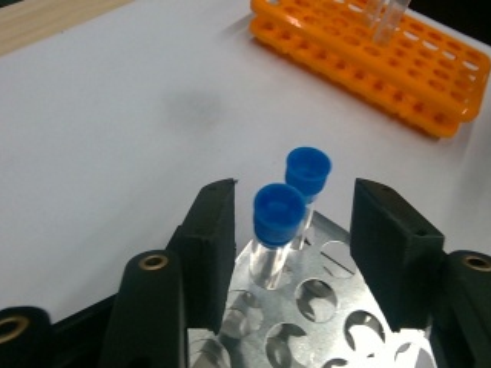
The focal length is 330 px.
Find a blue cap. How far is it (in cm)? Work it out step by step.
Location: (278, 216)
Endpoints: (279, 184), (279, 244)
Apparent span = 244 - 184 = 60 px
True span ≈ 1.9 cm
Distance from the camera = focal length * true span / apparent span = 330 * 1.9 / 60 = 10.4 cm
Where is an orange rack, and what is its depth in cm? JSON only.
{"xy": [418, 75], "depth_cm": 31.3}
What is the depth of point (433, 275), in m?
0.07
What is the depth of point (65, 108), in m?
0.27
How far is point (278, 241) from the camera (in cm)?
10.6
